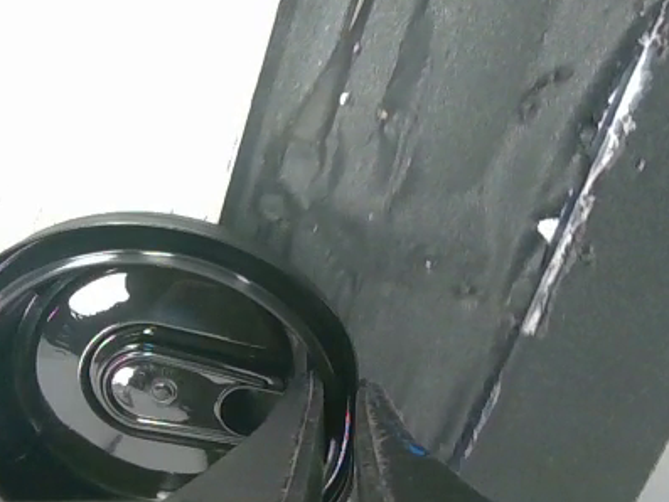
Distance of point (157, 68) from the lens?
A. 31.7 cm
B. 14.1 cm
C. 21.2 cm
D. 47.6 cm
B.
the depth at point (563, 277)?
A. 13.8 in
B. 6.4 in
B.
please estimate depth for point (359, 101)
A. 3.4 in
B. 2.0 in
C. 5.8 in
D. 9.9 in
C.
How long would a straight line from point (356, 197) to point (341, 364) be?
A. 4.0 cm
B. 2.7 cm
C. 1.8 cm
A.
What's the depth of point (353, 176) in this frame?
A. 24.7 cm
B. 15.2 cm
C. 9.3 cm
B.
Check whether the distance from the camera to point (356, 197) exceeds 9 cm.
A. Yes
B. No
A.
